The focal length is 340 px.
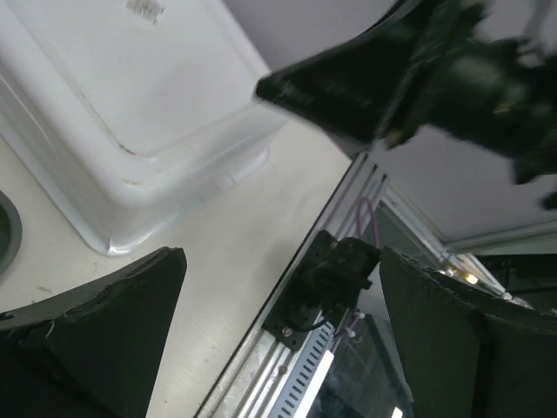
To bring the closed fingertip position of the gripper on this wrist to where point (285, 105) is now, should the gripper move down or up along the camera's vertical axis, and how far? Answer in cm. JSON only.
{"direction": "up", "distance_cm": 8.3}

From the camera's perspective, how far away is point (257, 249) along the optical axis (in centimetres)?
52.5

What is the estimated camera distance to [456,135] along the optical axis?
224 millimetres

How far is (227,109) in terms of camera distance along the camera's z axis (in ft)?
1.305

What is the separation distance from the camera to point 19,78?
0.983 ft

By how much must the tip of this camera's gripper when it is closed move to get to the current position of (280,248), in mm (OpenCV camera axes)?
(3, 40, 397)

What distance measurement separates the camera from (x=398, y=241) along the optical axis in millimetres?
689

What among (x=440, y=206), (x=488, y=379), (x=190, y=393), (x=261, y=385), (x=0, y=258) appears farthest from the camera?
(x=440, y=206)

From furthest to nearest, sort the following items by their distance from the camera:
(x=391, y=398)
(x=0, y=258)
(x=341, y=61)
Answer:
(x=391, y=398) → (x=0, y=258) → (x=341, y=61)

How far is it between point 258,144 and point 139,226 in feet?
0.616

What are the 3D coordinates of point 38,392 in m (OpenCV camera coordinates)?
(-0.047, 0.035, 0.066)

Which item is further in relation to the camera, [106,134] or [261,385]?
[261,385]

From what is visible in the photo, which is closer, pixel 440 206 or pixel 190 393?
pixel 190 393

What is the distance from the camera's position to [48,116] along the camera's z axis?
313 millimetres

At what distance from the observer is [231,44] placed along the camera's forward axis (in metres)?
0.428

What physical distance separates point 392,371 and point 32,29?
0.685m

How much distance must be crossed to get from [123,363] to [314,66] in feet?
0.574

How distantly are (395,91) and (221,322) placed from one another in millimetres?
384

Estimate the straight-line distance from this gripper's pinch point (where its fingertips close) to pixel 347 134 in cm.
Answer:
9.3

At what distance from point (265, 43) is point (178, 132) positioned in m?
0.365

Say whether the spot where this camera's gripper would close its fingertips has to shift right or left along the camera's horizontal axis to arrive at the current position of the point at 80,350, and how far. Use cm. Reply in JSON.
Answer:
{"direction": "left", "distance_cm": 4.5}

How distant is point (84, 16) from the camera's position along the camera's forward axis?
34.6 cm

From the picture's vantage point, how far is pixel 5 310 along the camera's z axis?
0.361m

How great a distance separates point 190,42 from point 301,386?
0.490m

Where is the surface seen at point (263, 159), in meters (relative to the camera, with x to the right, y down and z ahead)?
(-0.026, -0.088, 0.574)

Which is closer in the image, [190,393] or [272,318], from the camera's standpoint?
[190,393]

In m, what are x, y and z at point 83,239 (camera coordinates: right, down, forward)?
(-0.239, 0.032, 0.413)
